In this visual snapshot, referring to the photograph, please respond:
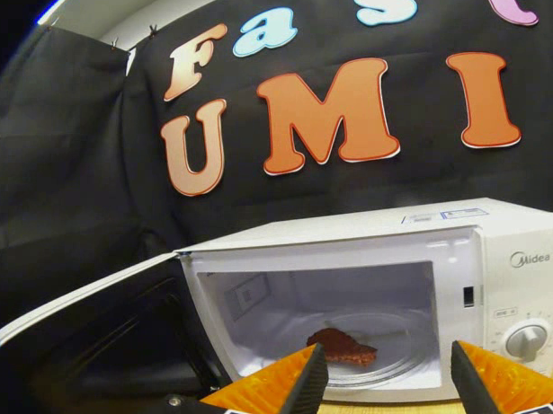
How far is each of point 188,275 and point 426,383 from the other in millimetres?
318

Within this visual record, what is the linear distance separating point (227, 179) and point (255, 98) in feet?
0.86

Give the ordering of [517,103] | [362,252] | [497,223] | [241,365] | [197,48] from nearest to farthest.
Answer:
[497,223] → [362,252] → [241,365] → [517,103] → [197,48]

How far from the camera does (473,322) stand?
19.1 centimetres

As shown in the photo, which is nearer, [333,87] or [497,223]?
[497,223]

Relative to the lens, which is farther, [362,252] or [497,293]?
[362,252]

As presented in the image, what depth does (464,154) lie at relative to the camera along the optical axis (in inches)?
21.01

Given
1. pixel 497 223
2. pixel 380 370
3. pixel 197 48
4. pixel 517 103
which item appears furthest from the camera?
pixel 197 48

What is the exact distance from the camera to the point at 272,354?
399 mm

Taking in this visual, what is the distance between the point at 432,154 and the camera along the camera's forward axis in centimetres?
56.8

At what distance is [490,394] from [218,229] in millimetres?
811

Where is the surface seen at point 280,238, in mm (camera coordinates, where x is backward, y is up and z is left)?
(-300, -37, -4)

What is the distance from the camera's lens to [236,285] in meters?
0.42

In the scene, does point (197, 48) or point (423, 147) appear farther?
point (197, 48)

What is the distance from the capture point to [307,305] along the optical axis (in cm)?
55.2

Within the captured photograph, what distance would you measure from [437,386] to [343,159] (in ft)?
1.87

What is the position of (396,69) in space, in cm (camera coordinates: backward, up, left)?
(-58.6, 39.4, -26.0)

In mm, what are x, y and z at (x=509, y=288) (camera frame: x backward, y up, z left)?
(-155, -73, -172)

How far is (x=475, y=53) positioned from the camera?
0.49m

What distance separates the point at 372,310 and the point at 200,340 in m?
0.32

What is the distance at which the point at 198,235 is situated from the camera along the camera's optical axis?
0.87 m

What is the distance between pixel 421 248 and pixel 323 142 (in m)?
0.51

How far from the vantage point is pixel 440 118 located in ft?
1.81
